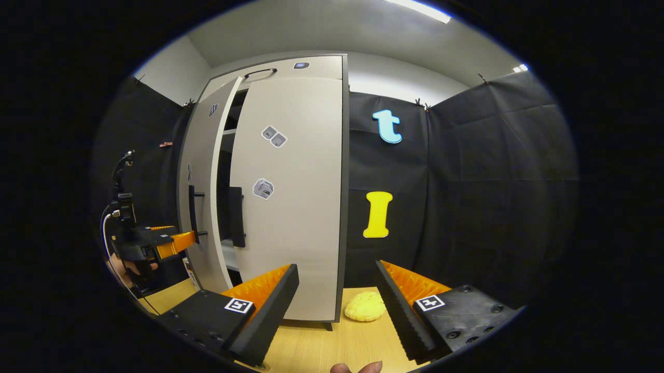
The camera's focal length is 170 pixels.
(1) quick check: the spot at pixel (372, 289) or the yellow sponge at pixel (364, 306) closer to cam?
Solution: the yellow sponge at pixel (364, 306)
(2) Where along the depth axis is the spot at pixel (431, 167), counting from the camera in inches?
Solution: 41.1 in
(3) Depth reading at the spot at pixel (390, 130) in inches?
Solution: 40.2 in
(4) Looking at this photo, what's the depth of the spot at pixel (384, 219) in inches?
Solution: 40.2 in
